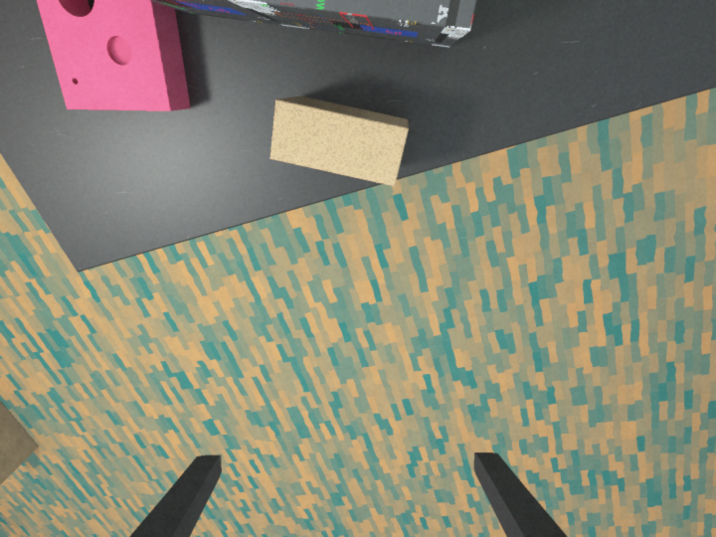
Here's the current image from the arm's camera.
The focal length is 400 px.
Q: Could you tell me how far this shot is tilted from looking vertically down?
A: 26 degrees
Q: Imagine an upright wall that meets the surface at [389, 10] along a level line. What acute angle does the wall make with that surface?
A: 90 degrees
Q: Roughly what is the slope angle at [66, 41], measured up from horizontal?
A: 0 degrees
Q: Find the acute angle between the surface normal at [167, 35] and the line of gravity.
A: 90 degrees
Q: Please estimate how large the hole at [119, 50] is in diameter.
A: 23mm
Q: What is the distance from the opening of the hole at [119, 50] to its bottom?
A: 6mm
